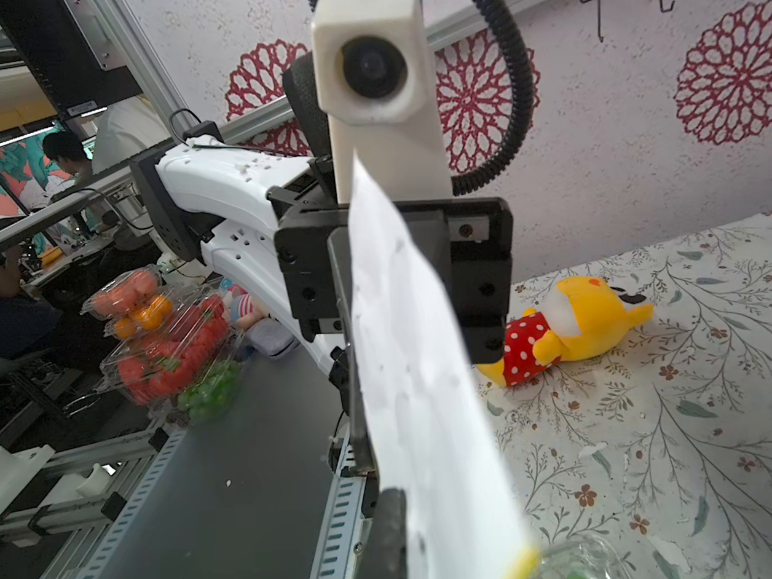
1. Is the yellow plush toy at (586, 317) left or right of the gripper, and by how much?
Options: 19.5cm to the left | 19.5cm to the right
19.5cm to the right
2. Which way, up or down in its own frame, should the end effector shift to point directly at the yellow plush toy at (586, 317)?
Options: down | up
down
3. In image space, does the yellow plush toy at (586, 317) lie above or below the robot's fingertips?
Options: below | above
above
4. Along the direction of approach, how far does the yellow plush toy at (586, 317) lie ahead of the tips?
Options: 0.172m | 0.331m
0.331m
